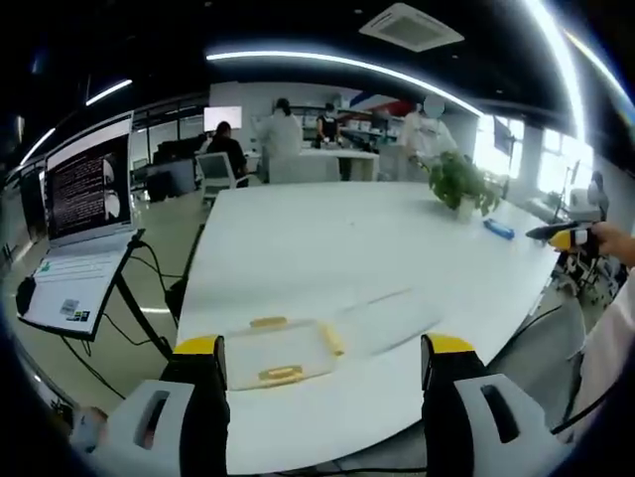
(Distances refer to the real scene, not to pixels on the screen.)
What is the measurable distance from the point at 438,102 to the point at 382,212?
1.454 m

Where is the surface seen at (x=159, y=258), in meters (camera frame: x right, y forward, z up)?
(-1.756, 1.736, -0.217)

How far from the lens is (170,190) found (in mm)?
3253

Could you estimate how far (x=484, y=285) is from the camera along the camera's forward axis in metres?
0.436

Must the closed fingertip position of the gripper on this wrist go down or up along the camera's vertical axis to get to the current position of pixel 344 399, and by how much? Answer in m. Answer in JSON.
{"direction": "down", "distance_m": 0.170}

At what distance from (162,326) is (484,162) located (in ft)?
22.034

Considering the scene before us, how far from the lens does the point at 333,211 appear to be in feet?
2.727

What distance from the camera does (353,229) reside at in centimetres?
69.4

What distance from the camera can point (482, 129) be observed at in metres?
3.808

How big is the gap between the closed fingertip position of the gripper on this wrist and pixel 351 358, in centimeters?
21.9

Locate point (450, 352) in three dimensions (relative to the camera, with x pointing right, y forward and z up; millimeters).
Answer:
(60, 75, -53)

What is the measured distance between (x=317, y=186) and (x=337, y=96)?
494.3 cm

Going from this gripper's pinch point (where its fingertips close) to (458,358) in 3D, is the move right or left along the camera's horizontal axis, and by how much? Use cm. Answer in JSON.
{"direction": "right", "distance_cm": 6.4}

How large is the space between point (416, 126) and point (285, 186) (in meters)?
1.237

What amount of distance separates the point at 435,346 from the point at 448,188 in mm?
947

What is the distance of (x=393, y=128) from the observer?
467.8 centimetres

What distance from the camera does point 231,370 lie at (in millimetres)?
249

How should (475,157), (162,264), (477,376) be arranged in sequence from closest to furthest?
(477,376) → (162,264) → (475,157)

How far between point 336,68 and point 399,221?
4.944 m

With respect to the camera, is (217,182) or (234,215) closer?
(234,215)

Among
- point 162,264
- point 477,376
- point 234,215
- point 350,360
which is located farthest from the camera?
point 162,264

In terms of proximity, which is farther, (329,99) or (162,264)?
(329,99)

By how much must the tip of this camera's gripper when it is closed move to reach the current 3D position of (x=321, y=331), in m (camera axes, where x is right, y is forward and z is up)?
(0.000, 0.212, -0.108)

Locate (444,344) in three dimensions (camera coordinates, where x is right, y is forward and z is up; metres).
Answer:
(0.060, 0.082, -0.052)

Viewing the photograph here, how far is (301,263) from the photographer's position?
509 mm

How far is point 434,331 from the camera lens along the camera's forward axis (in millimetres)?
328

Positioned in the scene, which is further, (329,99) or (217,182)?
(329,99)
